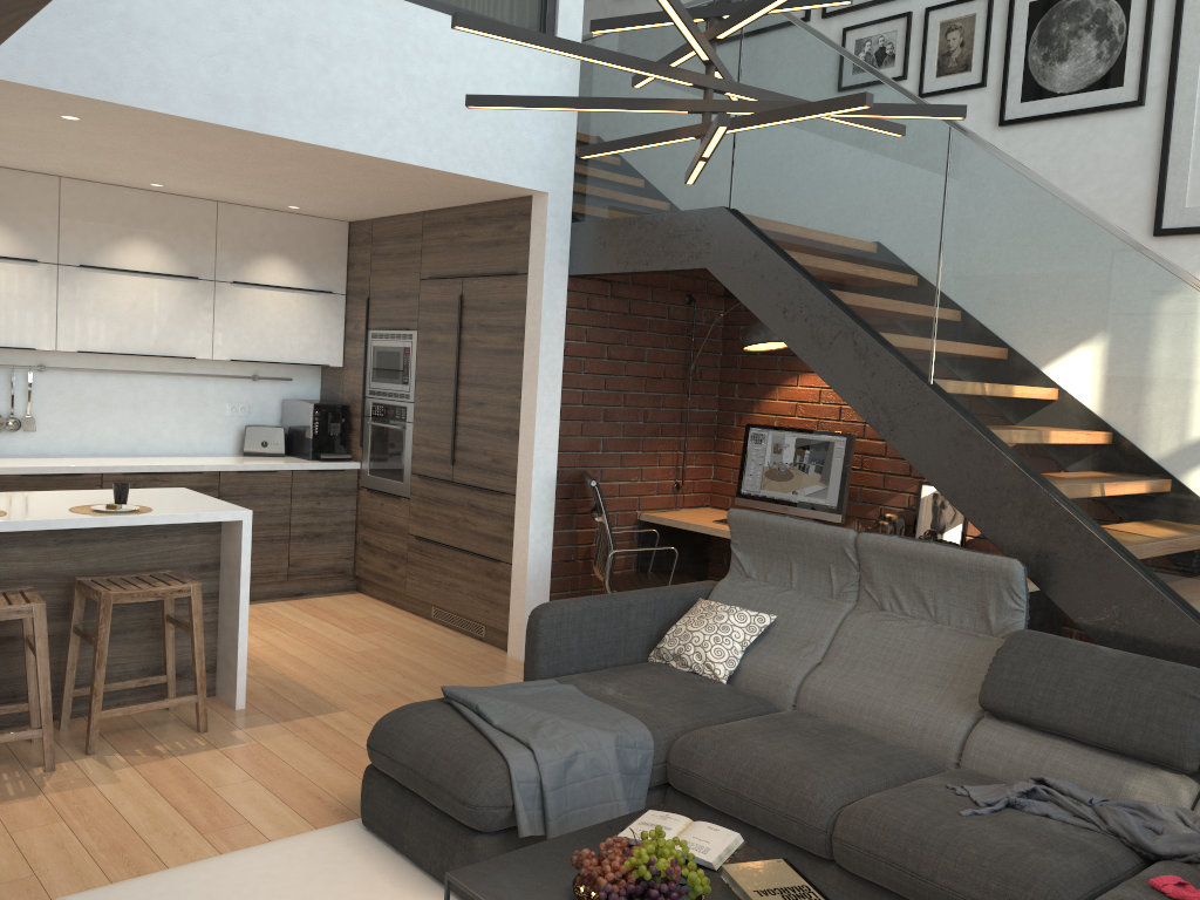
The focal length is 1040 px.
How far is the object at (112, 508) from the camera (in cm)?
411.5
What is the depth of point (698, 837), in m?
2.607
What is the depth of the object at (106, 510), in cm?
414.5
